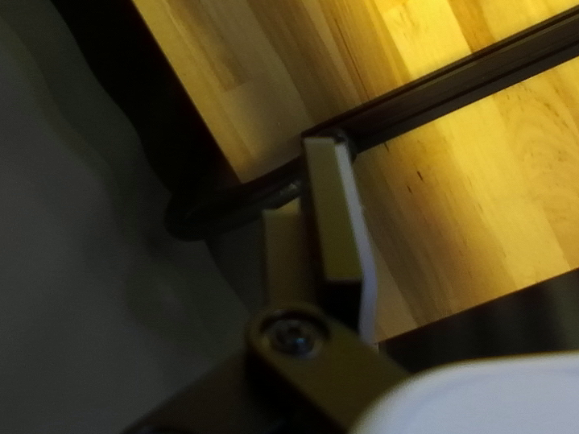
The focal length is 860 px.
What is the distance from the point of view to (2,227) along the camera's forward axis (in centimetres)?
45.4

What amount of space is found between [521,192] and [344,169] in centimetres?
40.7

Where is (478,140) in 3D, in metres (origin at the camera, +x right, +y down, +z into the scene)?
(0.109, -0.045, 0.504)

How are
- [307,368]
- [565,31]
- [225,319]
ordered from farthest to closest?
[225,319] > [565,31] > [307,368]

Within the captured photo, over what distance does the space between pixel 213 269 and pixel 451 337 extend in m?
0.176

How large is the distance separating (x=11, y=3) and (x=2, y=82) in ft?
0.240

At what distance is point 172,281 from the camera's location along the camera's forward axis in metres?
0.607

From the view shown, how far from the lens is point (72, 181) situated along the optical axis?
21.13 inches

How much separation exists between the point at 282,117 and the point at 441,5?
4.29 inches

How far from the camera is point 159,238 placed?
0.610 m

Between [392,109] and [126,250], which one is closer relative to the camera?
[392,109]

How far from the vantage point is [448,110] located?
0.488m

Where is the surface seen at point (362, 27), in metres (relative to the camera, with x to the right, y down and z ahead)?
(0.040, -0.106, 0.475)

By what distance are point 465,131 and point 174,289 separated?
23.4 centimetres

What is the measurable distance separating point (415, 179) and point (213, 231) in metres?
0.125

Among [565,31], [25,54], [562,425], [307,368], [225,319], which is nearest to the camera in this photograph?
[562,425]

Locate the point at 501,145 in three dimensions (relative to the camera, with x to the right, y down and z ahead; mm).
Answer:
(122, -42, 505)

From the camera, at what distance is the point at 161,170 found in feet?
2.130

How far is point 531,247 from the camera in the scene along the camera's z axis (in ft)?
1.750

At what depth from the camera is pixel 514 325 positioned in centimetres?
55.8

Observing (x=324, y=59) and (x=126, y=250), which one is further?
(x=126, y=250)

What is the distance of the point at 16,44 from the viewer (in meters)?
0.537
